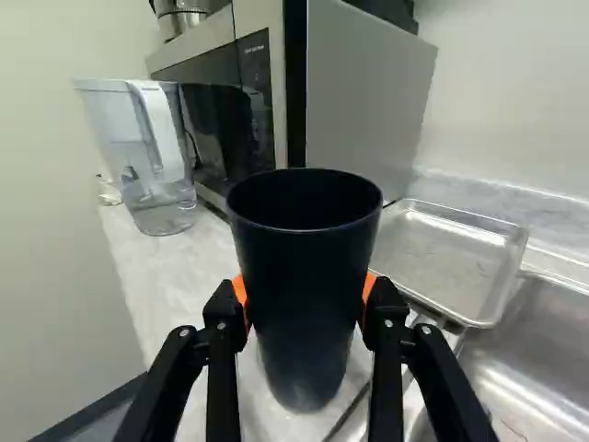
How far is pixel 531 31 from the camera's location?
345 millimetres

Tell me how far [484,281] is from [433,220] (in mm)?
195

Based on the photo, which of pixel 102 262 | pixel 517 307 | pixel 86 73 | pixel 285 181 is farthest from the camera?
pixel 102 262

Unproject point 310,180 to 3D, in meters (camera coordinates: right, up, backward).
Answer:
(0.005, 0.034, -0.151)

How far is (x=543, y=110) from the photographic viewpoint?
14.53 inches

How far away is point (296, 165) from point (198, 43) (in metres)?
0.239

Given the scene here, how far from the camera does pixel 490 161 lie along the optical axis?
447mm

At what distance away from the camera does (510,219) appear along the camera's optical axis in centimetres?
43.2

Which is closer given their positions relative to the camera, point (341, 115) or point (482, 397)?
point (341, 115)

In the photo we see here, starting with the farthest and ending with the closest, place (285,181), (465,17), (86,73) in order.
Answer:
(86,73) > (465,17) > (285,181)

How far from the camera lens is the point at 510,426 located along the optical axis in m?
0.317

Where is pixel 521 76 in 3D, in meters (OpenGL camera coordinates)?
(0.389, 0.274, -0.375)

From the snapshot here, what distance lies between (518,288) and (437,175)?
0.912 feet

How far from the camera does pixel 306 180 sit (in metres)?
0.151

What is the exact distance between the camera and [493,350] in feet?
1.219

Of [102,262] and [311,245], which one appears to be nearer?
[311,245]

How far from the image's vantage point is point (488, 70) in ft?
1.327

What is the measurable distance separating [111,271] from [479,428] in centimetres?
91.2

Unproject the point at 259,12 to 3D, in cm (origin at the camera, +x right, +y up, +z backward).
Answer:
(-4.3, 21.1, -20.8)

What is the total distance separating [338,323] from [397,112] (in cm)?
39.4

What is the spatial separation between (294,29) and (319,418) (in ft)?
1.111

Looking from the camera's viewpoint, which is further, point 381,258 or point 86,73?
point 86,73

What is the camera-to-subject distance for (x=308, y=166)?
278mm
